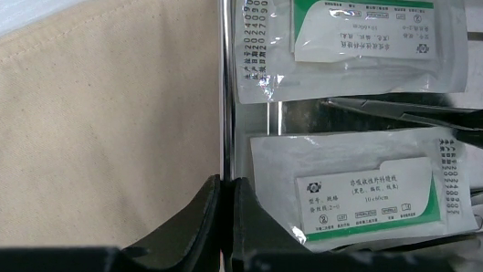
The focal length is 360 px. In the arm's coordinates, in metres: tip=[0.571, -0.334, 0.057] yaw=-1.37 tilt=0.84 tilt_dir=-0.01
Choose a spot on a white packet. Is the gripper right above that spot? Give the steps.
White packet: at (350, 188)
Where the gripper would land: (220, 172)
Offset right in the picture ≈ 0.066 m
Offset up in the picture ≈ -0.008 m
Picture right, in the arm's axes = (cos(yaw), sin(yaw)) = (cos(-1.37), sin(-1.37)) = (0.199, -0.980)
Picture up, in the arm's axes = (-sin(yaw), cos(yaw)) = (0.980, 0.199)
Move = offset right * picture right + offset up * picture up = 0.066 * (0.199, -0.980) + (-0.008) * (0.980, 0.199) = (0.005, -0.066) m
Target = tip + move = (0.571, -0.334) + (0.005, -0.066) = (0.576, -0.400) m
Distance to move = sqrt(0.005^2 + (-0.066)^2) = 0.066 m
Lined up (within 0.02 m)? 0.066 >= 0.02, so no
